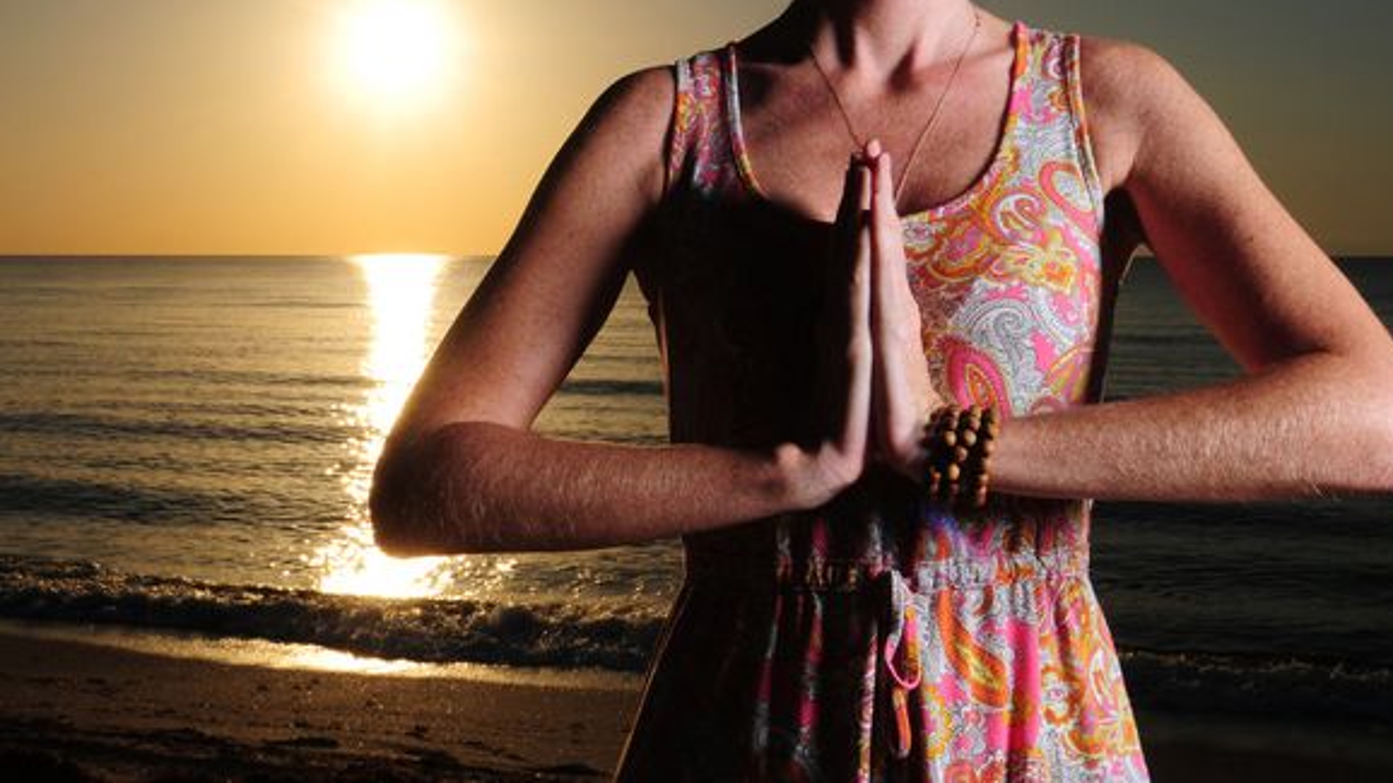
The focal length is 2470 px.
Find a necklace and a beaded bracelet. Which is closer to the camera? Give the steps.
Necklace: pixel (926, 124), depth ≈ 154.5 cm
Beaded bracelet: pixel (960, 454), depth ≈ 140.3 cm
Depths: 140.3 < 154.5
Closer to the camera: beaded bracelet
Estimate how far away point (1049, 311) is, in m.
1.474
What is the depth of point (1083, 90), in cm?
152.6
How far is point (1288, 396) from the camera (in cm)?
142.2
